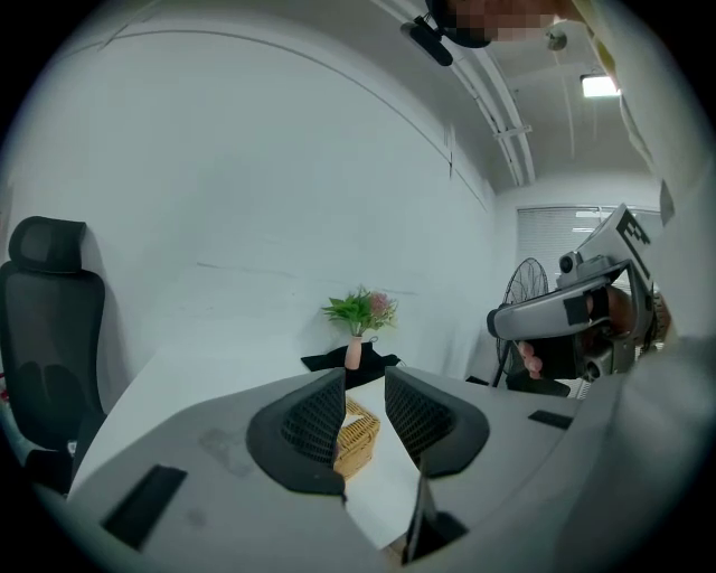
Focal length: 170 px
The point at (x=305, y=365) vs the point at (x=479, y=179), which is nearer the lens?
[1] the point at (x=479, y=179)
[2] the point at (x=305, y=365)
[2] the point at (x=305, y=365)

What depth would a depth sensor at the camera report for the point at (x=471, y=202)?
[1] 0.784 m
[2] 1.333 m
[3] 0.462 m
[2] 1.333 m

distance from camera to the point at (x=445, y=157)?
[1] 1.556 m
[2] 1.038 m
[2] 1.038 m

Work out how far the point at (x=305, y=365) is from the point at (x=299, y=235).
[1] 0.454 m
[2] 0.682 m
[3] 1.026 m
[1] 0.454 m

